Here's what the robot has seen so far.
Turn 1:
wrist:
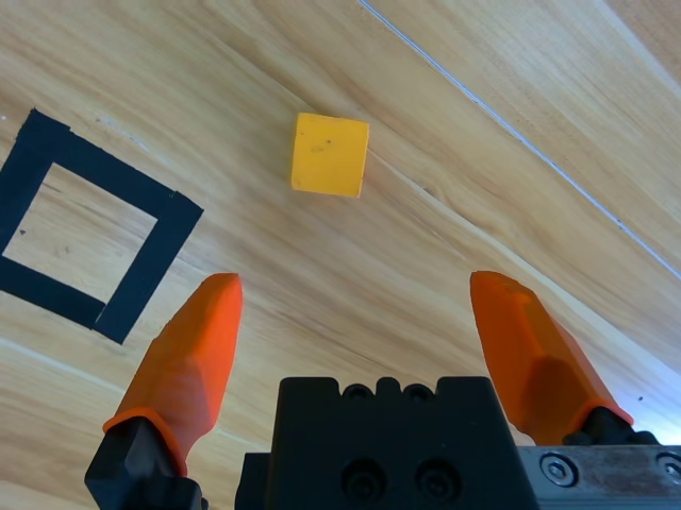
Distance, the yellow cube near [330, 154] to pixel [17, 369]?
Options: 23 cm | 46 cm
23 cm
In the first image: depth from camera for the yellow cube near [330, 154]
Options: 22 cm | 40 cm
22 cm
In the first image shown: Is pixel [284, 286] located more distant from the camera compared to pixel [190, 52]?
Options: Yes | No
Yes
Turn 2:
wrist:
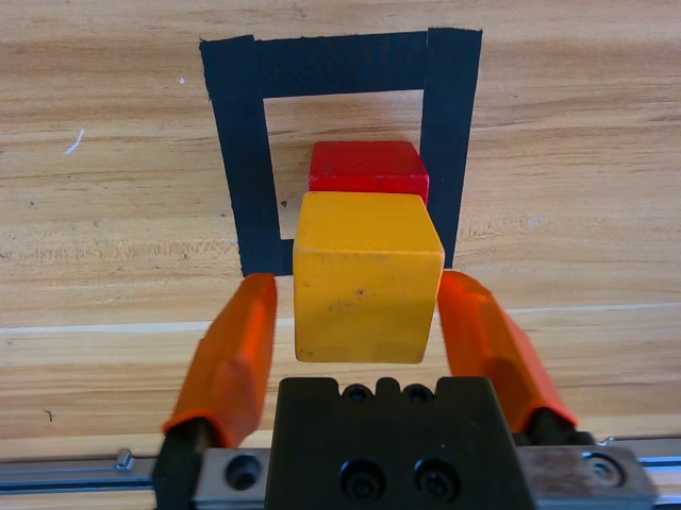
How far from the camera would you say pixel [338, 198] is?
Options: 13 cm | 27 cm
13 cm
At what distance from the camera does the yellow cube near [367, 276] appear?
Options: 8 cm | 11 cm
11 cm
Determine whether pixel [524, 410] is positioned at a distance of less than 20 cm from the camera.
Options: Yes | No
Yes
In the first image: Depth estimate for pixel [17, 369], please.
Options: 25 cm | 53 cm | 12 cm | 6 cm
25 cm
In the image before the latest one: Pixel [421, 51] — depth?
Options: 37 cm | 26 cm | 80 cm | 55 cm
26 cm
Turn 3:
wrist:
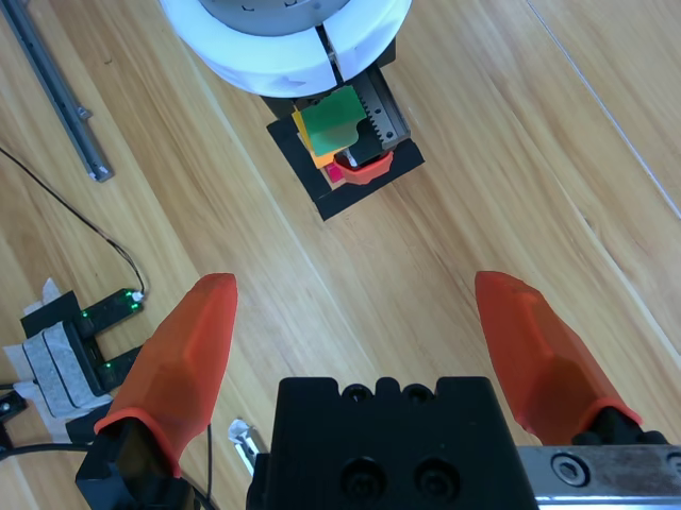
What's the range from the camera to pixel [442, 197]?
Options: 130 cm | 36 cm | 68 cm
36 cm
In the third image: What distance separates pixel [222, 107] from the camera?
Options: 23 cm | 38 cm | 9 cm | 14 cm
38 cm
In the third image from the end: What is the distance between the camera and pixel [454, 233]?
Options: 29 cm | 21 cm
29 cm
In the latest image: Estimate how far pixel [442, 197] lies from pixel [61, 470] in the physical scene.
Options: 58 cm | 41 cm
41 cm
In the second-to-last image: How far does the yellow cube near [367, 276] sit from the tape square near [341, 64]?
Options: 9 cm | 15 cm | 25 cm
9 cm
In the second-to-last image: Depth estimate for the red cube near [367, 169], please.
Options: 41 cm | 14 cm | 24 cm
14 cm
